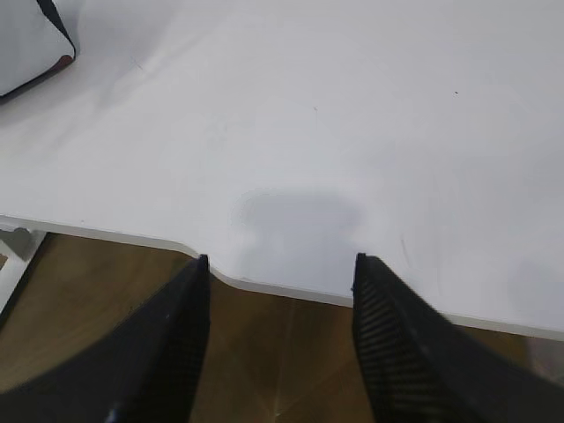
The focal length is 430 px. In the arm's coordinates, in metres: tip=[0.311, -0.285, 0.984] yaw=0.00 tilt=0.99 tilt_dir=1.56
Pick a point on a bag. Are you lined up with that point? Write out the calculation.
Bag: at (36, 44)
Spot straight below the gripper: (271, 394)
Offset right in the image ≈ -0.236 m
Offset up in the image ≈ 0.327 m
Image right, in the arm's axes = (cos(yaw), sin(yaw)) = (cos(0.00), sin(0.00)) = (1.000, 0.000)
Image up, in the arm's axes = (-sin(yaw), cos(yaw)) = (0.000, 1.000)
Move = offset right × image right + offset up × image up = -0.236 × (1.000, 0.000) + 0.327 × (0.000, 1.000) = (-0.236, 0.327) m
New position = tip + move = (0.311, -0.285) + (-0.236, 0.327) = (0.075, 0.042) m
Length of the move = √((-0.236)² + 0.327²) = 0.403 m
Lined up (within 0.02 m)? 0.403 ≥ 0.02, so no
